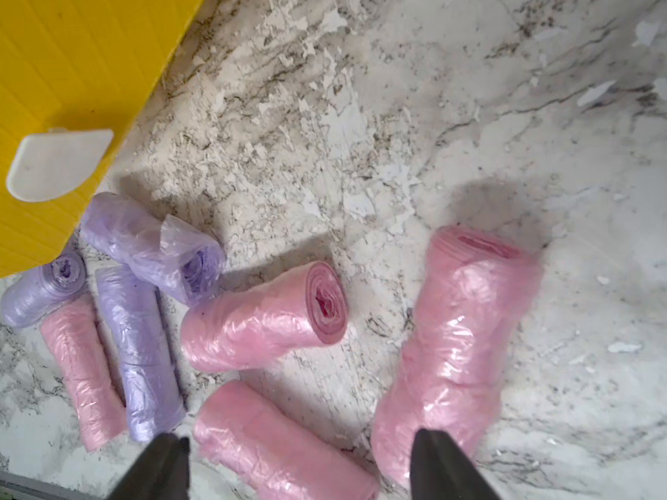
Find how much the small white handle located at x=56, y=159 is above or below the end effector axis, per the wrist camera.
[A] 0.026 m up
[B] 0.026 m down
A
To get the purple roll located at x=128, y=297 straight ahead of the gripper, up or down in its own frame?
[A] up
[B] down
B
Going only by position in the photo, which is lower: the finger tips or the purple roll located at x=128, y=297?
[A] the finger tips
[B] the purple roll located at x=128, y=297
A
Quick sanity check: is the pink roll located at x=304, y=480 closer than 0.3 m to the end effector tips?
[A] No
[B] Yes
B
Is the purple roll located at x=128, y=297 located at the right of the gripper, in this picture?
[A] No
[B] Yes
A
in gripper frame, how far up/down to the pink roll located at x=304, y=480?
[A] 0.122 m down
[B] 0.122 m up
A
